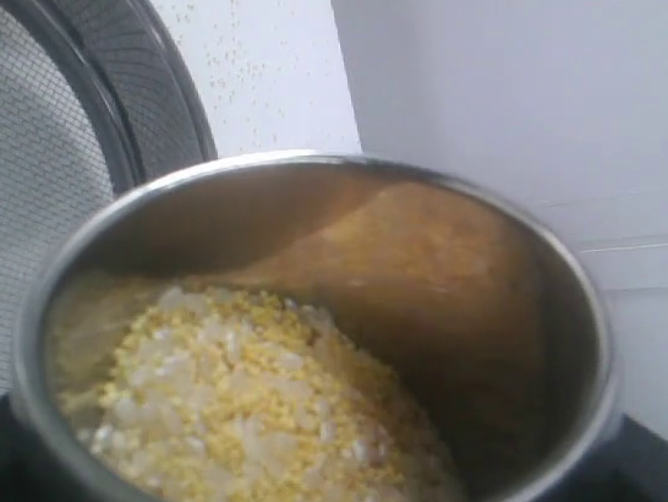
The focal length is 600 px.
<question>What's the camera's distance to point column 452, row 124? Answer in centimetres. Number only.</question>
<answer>83.7</answer>
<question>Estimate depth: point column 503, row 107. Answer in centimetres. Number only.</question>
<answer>80.0</answer>
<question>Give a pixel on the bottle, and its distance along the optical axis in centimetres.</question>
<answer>Not visible.</answer>
